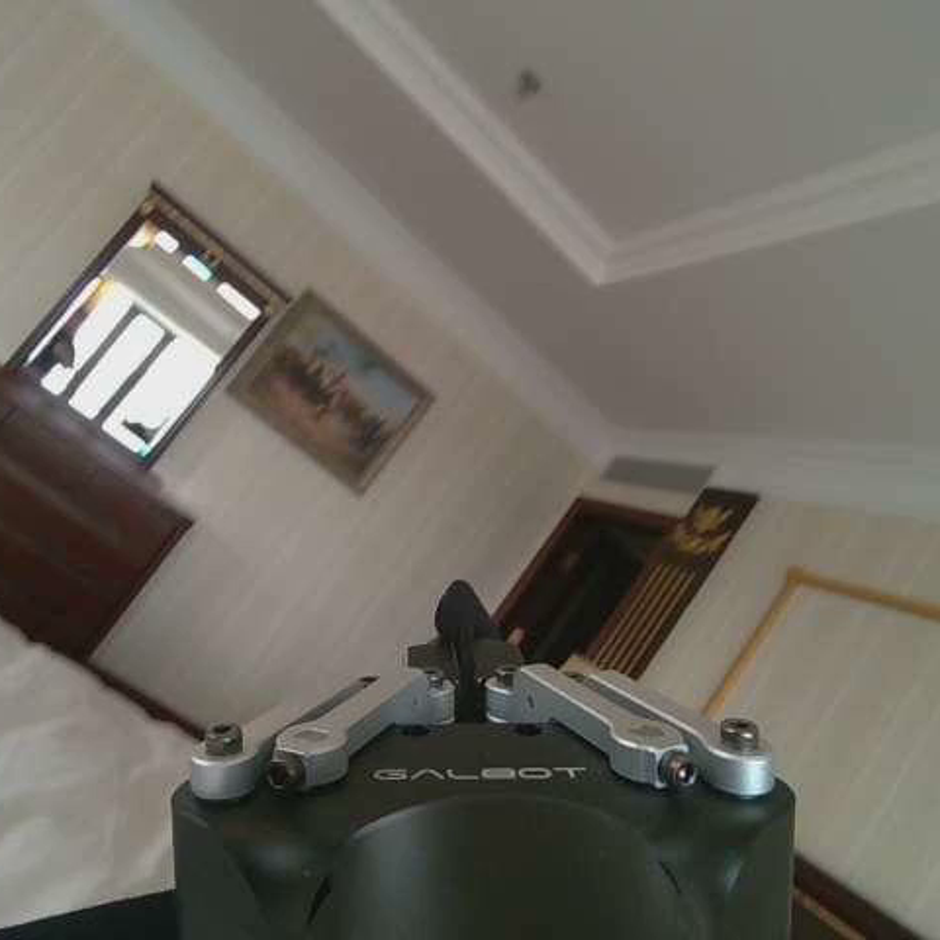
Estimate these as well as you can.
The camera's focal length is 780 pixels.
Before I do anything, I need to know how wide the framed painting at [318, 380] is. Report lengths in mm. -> 770 mm
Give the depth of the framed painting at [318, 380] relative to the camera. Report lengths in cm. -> 349.5 cm
